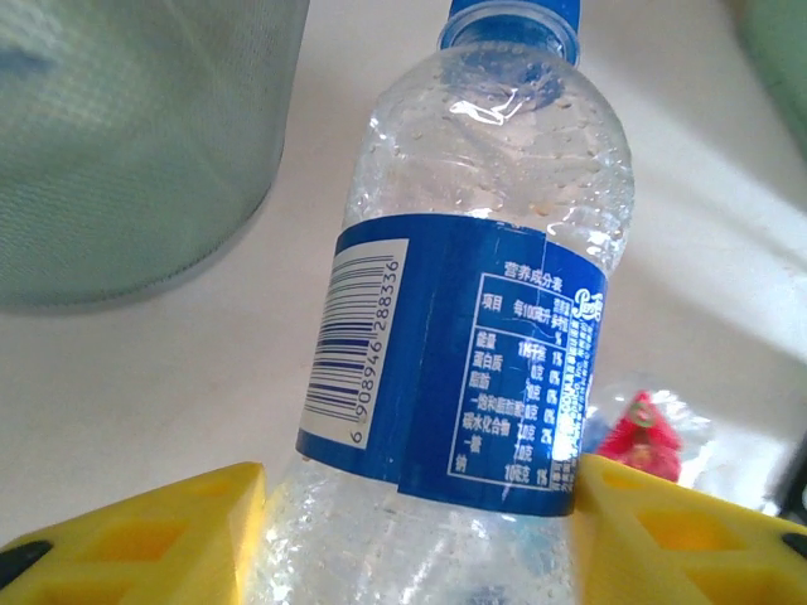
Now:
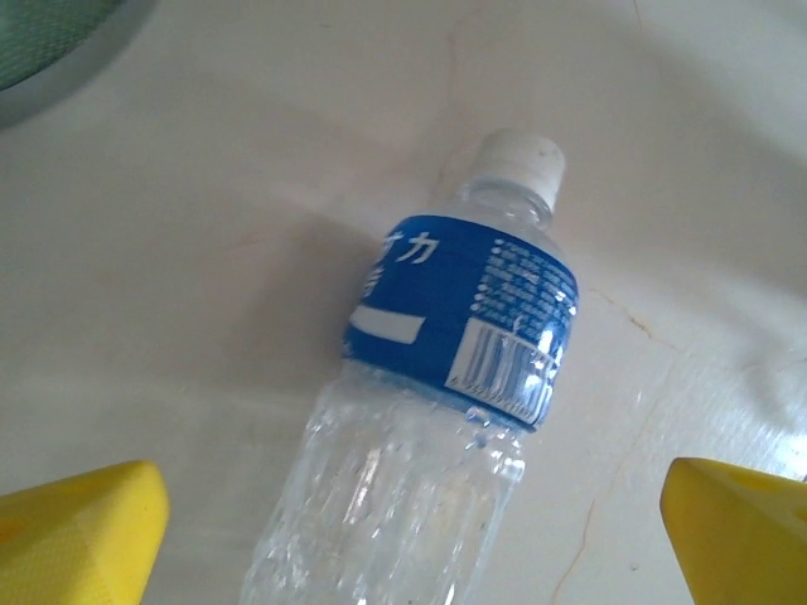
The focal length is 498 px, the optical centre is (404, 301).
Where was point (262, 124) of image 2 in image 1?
[319, 289]
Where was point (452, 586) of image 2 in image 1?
out of view
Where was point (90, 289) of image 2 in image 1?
[205, 394]
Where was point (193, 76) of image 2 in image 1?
[278, 259]
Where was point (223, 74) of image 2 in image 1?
[297, 258]
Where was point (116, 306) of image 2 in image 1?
[220, 406]
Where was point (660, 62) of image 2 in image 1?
hidden
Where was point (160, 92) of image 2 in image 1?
[258, 270]
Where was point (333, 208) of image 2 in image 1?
hidden
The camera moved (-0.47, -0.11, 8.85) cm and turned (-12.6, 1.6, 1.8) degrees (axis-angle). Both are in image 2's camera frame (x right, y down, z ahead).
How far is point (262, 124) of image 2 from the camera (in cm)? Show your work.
In image 1: (319, 289)
Lens distortion: small
With the camera's turn undone = (319, 289) rotated by (12.6, -1.6, -1.8) degrees = (300, 180)
Disparity in y = 180 - 124 = 56 px
Pixels from centre = 180 - 301 = -121 px
Depth = (focal length * move down - pixels from centre * move ahead) / disparity = (498 * (-0.11) - (-121) * 8.85) / 56 = (-54.78 - (-1070.85)) / 56 = 1016.07 / 56 = 18.1 cm
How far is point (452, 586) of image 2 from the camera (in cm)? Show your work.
In image 1: out of view, so can't triangulate
Estimated depth: about 17.6 cm
